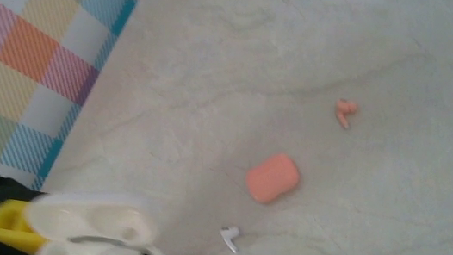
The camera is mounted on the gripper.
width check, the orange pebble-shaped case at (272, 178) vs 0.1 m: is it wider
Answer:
No
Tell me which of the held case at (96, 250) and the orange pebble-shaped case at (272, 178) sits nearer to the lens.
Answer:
The held case
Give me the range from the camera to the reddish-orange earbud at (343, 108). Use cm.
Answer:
37.7 cm
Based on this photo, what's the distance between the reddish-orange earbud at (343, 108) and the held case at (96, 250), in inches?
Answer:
13.1 in
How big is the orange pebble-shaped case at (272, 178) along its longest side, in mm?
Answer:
62 mm
